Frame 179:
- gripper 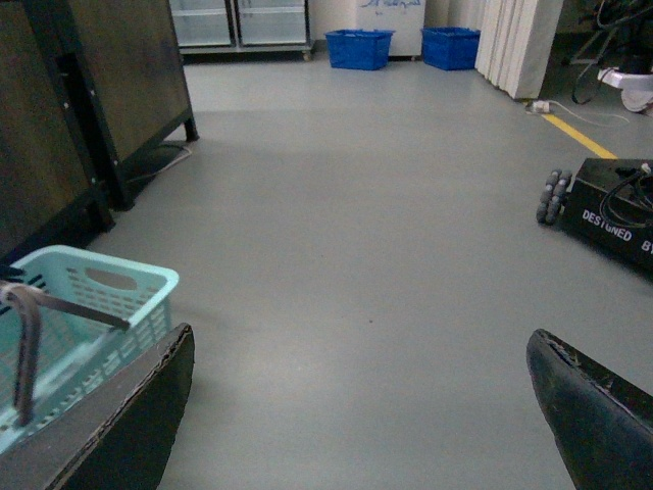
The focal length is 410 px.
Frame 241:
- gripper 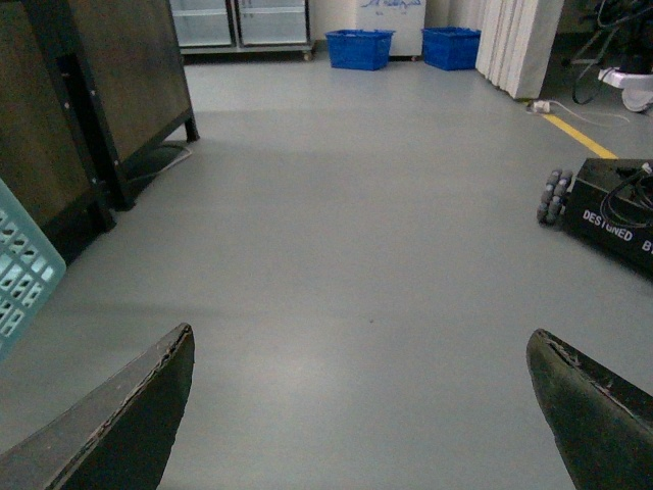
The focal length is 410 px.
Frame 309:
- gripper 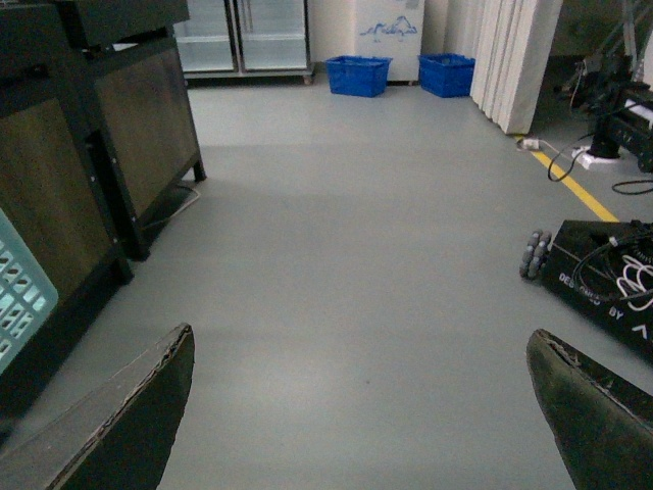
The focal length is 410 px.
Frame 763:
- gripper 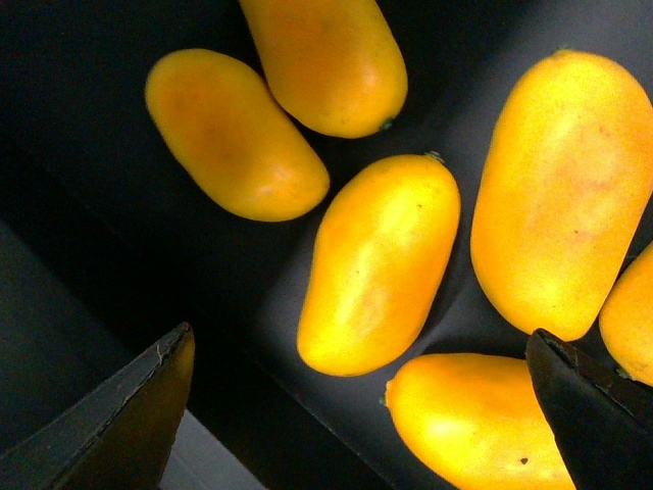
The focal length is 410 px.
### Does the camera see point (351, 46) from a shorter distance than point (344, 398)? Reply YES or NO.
YES

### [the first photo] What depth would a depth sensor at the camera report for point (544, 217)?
It's roughly 114.5 centimetres from the lens.

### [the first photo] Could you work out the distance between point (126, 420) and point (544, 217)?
Approximately 126.3 centimetres.

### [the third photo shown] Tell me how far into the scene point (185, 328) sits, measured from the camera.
9.5 centimetres from the camera.

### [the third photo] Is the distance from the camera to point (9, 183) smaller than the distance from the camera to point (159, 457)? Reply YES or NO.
NO

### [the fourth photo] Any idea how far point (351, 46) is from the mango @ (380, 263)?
Looks like 9.7 centimetres.

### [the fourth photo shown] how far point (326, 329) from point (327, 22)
roughly 13.8 centimetres

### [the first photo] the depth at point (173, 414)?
8.7 centimetres or so.

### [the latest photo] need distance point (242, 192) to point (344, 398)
Roughly 13.0 centimetres.

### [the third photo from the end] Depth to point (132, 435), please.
It's 7.2 centimetres away.

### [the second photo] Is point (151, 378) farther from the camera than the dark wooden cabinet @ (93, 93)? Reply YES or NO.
NO

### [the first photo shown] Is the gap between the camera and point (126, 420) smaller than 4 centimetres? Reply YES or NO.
NO

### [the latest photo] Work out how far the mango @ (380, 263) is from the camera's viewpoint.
It's about 17.8 centimetres away.

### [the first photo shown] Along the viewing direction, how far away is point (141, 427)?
Maybe 7.5 centimetres.

